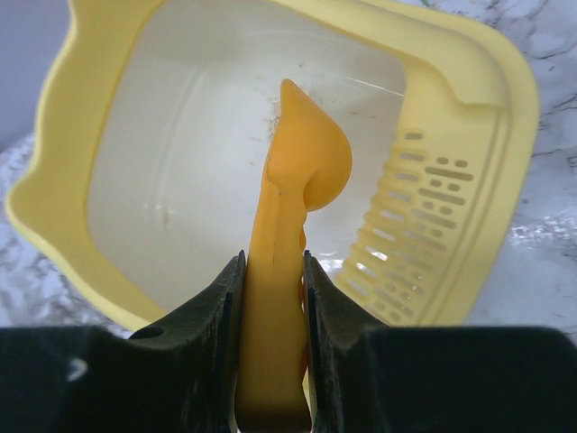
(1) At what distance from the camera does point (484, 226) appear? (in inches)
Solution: 7.2 inches
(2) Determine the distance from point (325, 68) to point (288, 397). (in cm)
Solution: 29.2 centimetres
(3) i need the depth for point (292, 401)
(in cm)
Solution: 10.1 centimetres
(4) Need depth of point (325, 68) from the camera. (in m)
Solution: 0.321 metres
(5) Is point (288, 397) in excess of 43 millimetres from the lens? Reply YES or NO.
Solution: YES
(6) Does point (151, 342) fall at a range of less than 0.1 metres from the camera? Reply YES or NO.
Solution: YES
